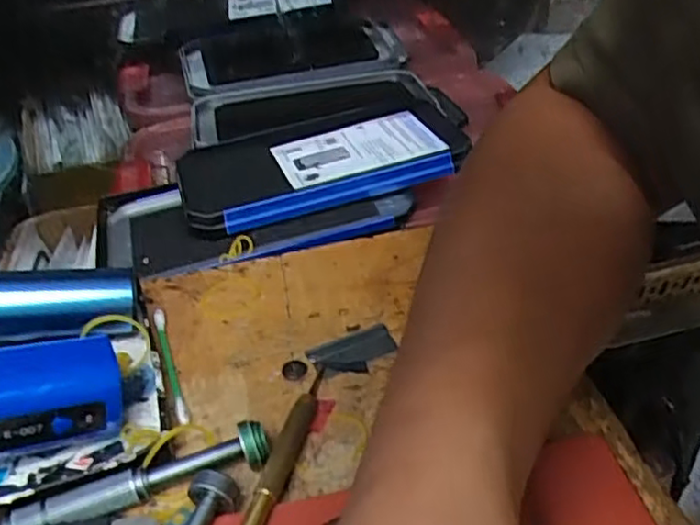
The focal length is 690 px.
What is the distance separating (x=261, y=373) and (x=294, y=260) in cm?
7.4

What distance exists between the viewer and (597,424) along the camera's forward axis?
0.27m

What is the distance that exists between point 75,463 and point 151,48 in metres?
0.39

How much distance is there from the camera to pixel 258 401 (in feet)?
0.94

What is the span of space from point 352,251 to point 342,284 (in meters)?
0.03

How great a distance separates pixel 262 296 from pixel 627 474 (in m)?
0.18

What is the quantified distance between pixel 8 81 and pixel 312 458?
0.54 meters

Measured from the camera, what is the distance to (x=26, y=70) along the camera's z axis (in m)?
0.62

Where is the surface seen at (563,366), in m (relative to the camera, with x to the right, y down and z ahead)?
(0.075, 0.036, 0.240)

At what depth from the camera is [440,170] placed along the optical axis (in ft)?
1.30

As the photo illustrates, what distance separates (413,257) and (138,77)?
0.35 metres

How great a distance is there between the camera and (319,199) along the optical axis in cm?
38.4

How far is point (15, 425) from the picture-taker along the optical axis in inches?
9.42

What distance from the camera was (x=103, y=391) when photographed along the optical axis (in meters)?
0.26

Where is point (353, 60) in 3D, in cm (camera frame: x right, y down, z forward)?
(0.3, -15.8, 53.7)

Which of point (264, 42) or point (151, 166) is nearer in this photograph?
point (151, 166)

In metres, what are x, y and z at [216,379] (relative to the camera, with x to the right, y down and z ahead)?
(-0.057, 0.050, 0.294)

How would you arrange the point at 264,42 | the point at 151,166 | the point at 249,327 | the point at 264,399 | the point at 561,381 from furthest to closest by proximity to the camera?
1. the point at 264,42
2. the point at 151,166
3. the point at 249,327
4. the point at 264,399
5. the point at 561,381

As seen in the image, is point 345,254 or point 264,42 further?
point 264,42

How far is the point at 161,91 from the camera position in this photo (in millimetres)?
572

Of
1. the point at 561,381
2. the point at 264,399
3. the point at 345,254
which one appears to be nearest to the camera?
the point at 561,381

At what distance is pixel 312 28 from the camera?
0.52 metres
